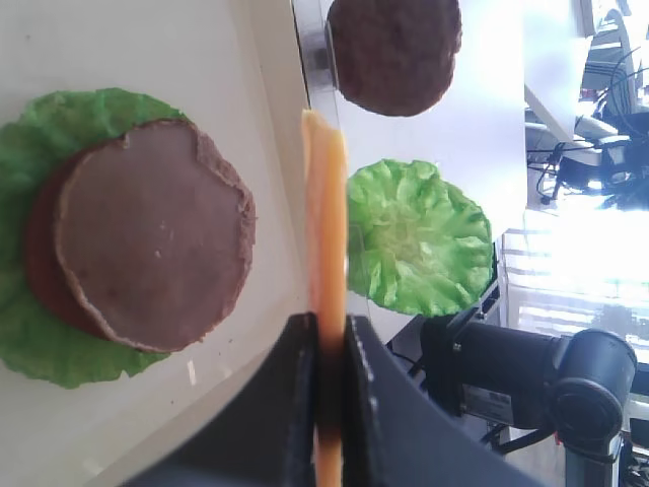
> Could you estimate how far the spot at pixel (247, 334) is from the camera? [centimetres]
29.6 centimetres or so.
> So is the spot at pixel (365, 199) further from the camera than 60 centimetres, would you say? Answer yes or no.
No.
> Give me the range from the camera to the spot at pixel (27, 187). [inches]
Estimated at 7.1 inches.
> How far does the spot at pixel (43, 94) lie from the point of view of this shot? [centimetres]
That's 20.4 centimetres.
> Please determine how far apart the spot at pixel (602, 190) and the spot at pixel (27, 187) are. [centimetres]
The distance is about 149.9 centimetres.
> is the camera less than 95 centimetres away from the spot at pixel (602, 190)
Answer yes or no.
No.
